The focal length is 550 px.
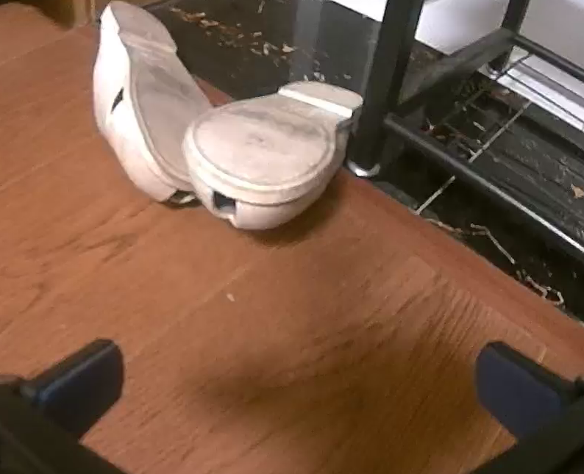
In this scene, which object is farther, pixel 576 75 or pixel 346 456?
pixel 576 75

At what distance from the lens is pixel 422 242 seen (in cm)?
40.0

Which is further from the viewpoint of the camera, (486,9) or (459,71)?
(486,9)

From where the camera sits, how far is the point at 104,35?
17.16 inches

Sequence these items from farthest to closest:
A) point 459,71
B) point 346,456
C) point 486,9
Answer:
point 486,9 → point 459,71 → point 346,456

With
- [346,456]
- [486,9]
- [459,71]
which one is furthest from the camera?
[486,9]

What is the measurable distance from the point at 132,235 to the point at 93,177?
2.86 inches

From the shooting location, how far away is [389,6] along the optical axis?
0.345 metres

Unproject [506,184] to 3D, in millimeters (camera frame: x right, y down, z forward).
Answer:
(194, -47, 467)

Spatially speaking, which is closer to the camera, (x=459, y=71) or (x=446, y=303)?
(x=446, y=303)

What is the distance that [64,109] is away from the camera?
46.3 cm

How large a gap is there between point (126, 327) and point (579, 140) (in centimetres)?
49.9

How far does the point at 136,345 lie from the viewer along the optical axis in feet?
1.033

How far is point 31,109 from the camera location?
0.459m

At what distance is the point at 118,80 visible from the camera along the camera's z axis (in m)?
0.389

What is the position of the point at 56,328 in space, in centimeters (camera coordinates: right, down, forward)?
(-14.7, 5.8, 31.6)

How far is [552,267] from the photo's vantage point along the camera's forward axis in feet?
1.315

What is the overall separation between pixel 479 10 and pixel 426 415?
2.230ft

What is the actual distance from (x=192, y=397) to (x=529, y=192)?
0.344 m

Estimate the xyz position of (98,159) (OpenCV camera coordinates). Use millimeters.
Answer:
(-158, -63, 422)

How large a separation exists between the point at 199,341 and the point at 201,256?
0.067 m

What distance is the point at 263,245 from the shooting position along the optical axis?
0.379 m

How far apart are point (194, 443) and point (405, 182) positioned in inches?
10.77
